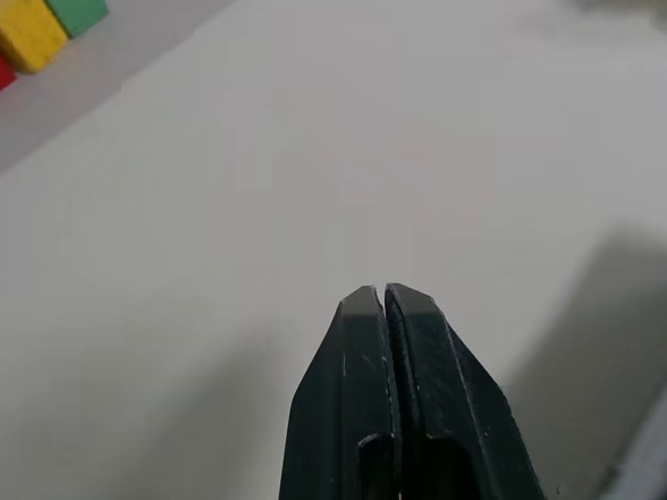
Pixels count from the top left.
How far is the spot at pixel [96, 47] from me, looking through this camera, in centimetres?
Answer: ~32.0 centimetres.
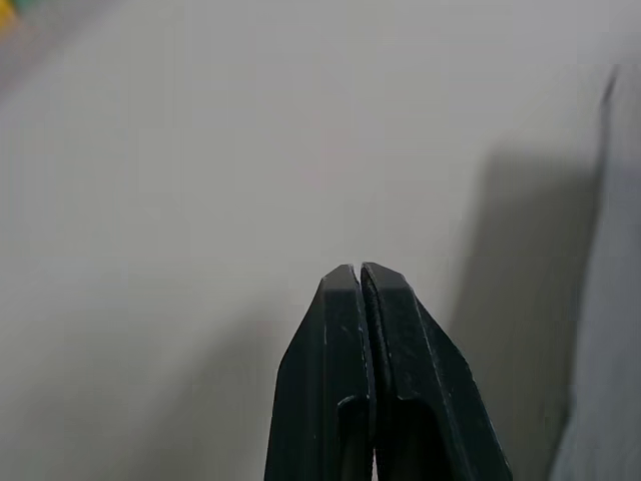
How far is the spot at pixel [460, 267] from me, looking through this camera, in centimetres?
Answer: ~14.1 centimetres.
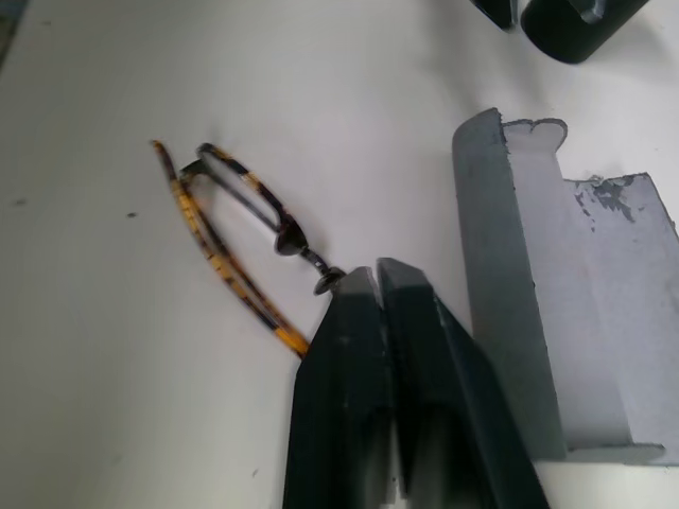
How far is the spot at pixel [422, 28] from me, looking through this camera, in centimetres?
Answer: ~25.5 centimetres.
